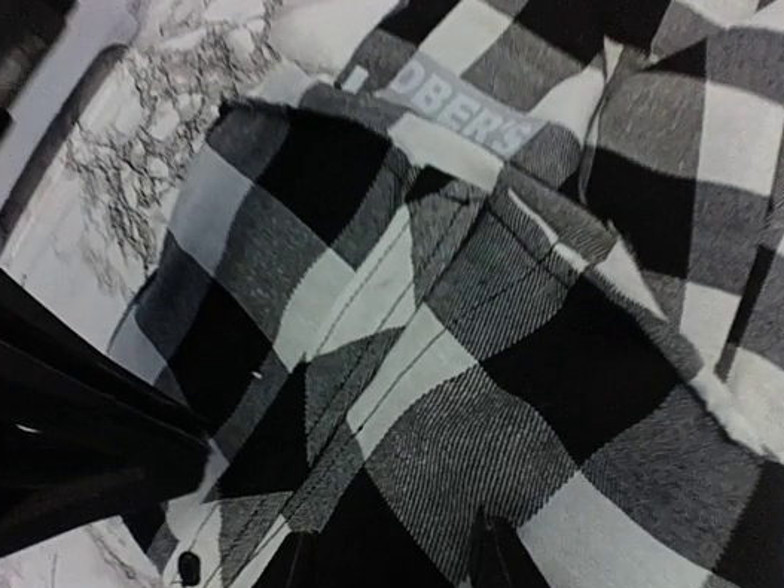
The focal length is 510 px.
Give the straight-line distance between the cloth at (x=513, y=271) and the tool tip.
roughly 7.5 cm
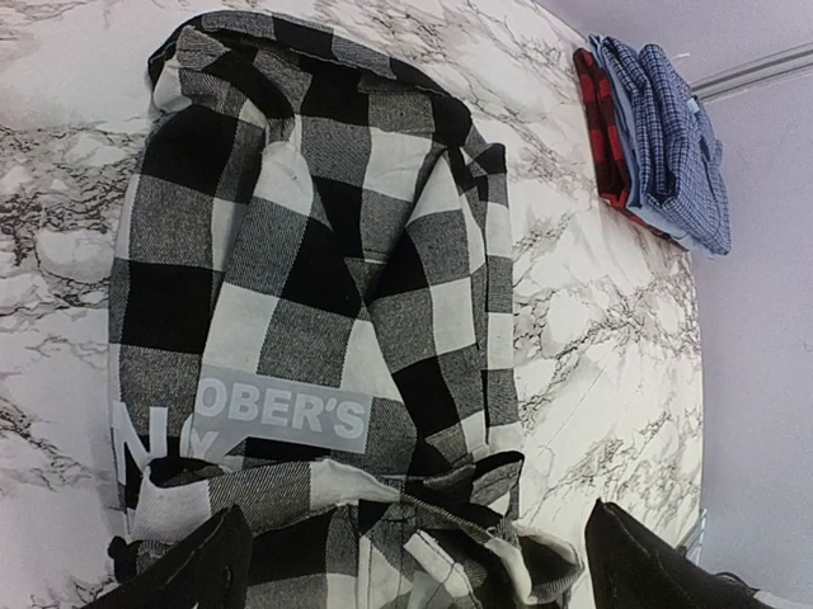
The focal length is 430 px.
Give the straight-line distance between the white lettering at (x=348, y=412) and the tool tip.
roughly 9.6 cm
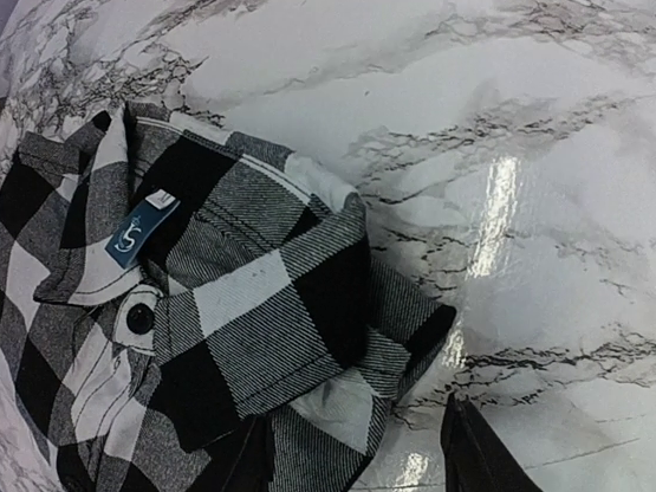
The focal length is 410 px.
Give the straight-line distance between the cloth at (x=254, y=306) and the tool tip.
roughly 4.7 cm
